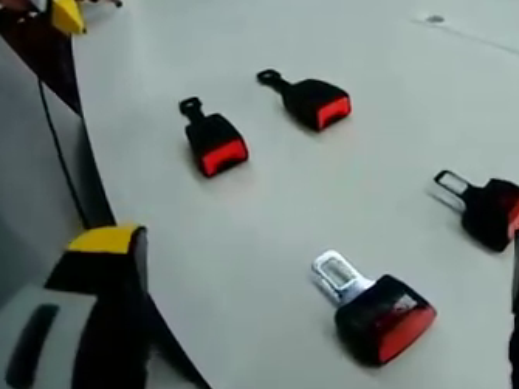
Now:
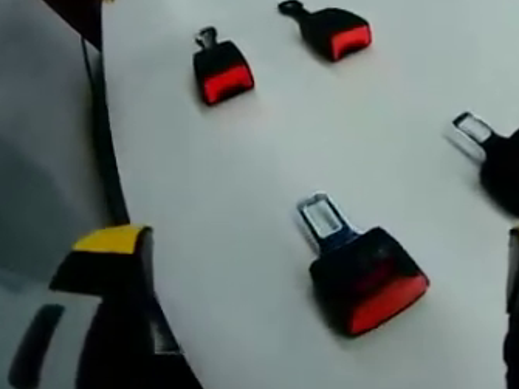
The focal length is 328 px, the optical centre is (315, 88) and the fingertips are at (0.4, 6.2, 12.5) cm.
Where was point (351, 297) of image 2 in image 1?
[374, 332]
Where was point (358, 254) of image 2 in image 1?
[375, 297]
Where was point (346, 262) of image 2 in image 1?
[365, 305]
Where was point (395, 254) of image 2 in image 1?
[406, 293]
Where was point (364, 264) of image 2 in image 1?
[382, 304]
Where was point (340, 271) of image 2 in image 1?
[360, 313]
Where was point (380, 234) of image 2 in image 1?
[389, 280]
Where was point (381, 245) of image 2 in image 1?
[392, 288]
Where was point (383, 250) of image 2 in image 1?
[395, 291]
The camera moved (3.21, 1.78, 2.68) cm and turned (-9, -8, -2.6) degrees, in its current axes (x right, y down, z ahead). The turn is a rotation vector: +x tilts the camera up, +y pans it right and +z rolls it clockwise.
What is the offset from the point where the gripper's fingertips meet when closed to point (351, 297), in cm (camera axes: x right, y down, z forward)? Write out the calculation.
Same point in image 1: (374, 332)
Lens distortion: too large to triangulate
Depth ≈ 12.8 cm
Right of the camera ≈ 1.6 cm
Down from the camera ≈ 9.6 cm
From the fingertips = (right, down, depth) − fingertips = (1.6, 9.6, 12.8) − (0.4, 6.2, 12.5) = (1.2, 3.4, 0.3) cm
Between the fingers? no
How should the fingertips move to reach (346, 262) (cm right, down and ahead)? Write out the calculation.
Same point in image 1: (365, 305)
Lens distortion: too large to triangulate
Depth ≈ 14.3 cm
Right of the camera ≈ 1.5 cm
Down from the camera ≈ 8.5 cm
From the fingertips = (right, down, depth) − fingertips = (1.5, 8.5, 14.3) − (0.4, 6.2, 12.5) = (1.1, 2.3, 1.8) cm
Between the fingers? no
